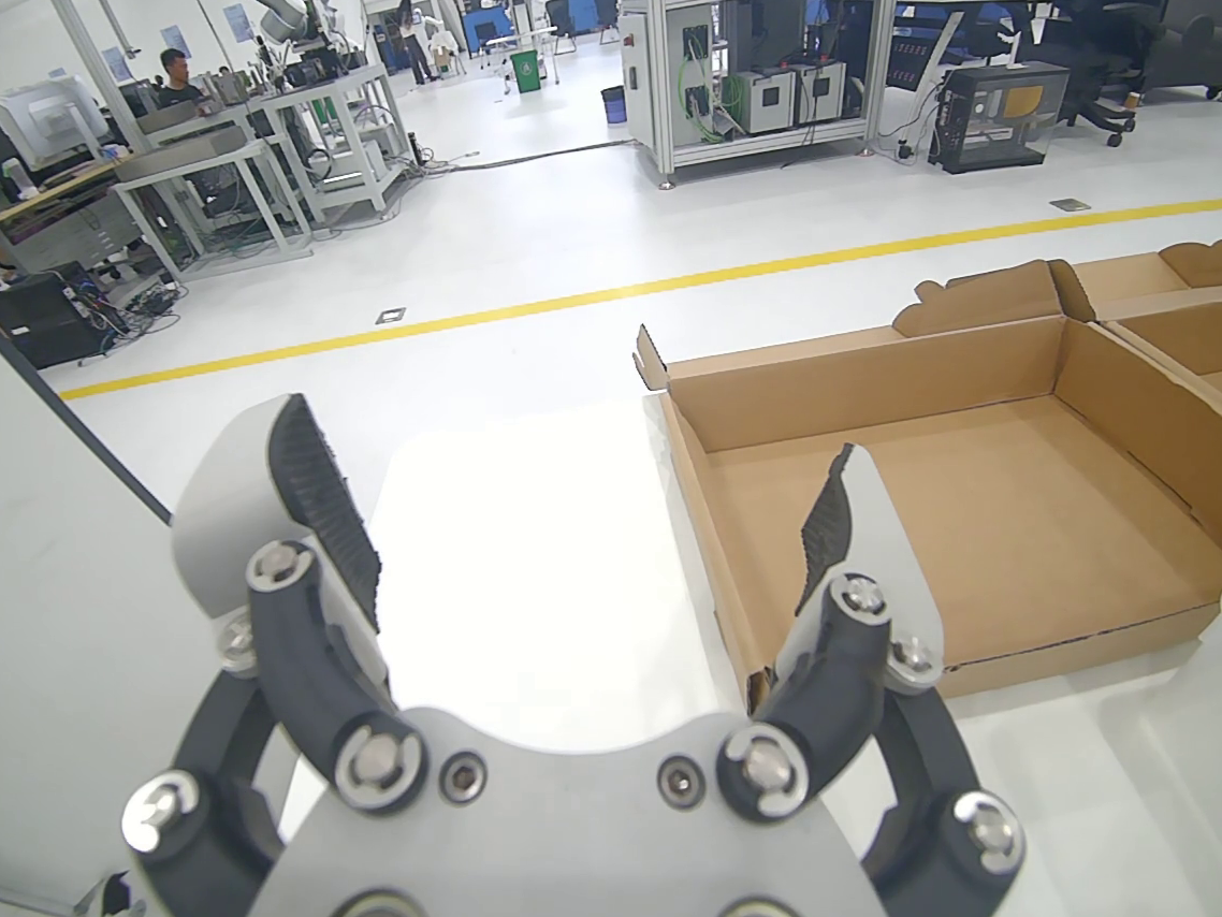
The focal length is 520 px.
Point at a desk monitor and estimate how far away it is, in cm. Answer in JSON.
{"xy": [56, 117], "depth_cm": 281.1}
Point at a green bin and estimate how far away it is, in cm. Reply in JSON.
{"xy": [524, 61], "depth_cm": 550.4}
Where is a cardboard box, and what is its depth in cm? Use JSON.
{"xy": [1082, 507], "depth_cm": 31.2}
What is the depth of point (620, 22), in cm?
284.0
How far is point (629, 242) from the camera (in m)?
2.449
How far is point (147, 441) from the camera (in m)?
1.881
